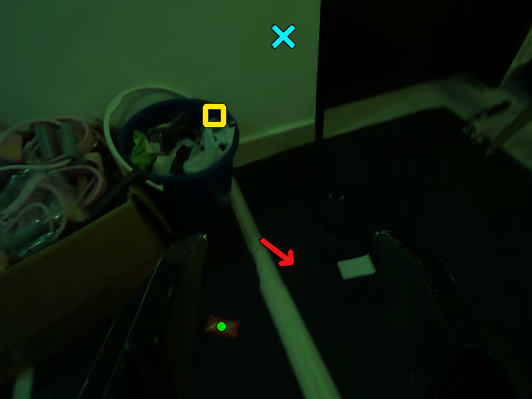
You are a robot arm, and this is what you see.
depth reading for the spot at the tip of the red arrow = 976 millimeters
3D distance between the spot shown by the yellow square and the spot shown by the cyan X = 302 millimeters
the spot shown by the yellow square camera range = 954 millimeters
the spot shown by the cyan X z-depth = 966 millimeters
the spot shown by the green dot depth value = 868 millimeters
